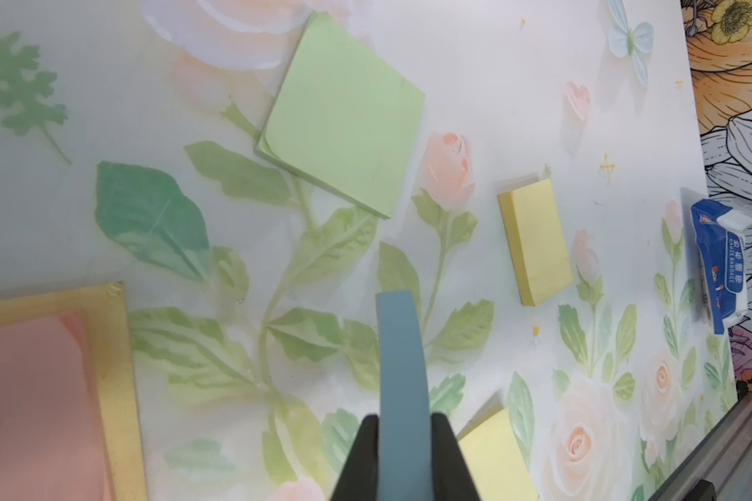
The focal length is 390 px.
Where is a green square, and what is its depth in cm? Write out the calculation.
Pixel: (345, 116)
Edge pixels: (284, 80), (413, 144)
Apparent span = √((413 − 284)² + (144 − 80)²) = 144 px
Actual span ≈ 7.9 cm
Depth = focal length × actual span ÷ apparent span = 390 × 7.9 ÷ 144 = 21.4 cm
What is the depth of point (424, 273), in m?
0.23
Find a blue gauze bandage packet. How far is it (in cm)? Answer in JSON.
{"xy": [719, 222], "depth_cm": 45.6}
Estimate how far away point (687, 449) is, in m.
0.41
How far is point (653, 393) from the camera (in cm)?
37.8
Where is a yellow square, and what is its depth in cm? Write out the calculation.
Pixel: (530, 215)
Edge pixels: (524, 187), (549, 298)
Apparent span = √((549 − 524)² + (298 − 187)²) = 114 px
Actual span ≈ 7.8 cm
Depth = focal length × actual span ÷ apparent span = 390 × 7.8 ÷ 114 = 26.7 cm
